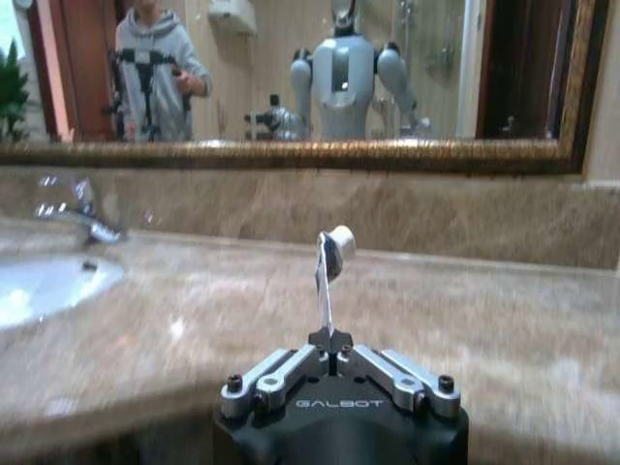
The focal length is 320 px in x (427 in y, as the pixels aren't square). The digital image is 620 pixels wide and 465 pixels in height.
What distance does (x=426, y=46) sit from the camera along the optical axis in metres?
2.572

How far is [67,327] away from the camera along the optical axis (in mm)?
444

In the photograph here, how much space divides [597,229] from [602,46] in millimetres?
233

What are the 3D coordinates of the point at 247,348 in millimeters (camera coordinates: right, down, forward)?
(-81, 102, 394)

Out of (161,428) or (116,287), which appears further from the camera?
(116,287)

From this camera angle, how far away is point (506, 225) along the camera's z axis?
0.605m

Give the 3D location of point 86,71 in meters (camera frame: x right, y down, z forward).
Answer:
(-1.572, -0.873, 2.188)

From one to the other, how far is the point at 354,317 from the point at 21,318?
49.6cm

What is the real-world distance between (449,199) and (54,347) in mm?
662

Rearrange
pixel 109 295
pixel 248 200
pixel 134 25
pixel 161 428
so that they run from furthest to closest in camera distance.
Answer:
pixel 134 25, pixel 248 200, pixel 109 295, pixel 161 428

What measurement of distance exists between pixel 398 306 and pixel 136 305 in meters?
0.408

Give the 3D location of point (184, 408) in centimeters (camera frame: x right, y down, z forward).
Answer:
(-13.8, 13.7, 34.0)

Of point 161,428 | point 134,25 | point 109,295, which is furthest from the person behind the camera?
point 134,25

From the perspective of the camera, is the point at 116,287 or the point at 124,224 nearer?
the point at 116,287

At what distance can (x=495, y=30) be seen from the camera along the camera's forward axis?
4.869ft

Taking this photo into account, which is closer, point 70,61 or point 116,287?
point 116,287

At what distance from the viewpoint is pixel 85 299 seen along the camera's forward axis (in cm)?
51.6

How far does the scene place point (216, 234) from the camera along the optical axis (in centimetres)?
77.7

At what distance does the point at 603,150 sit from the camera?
0.552m

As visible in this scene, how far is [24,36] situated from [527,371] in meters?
2.147

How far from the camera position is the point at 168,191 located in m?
0.793

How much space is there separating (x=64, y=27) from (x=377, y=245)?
8.633ft

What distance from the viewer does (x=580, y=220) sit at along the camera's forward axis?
0.573 m
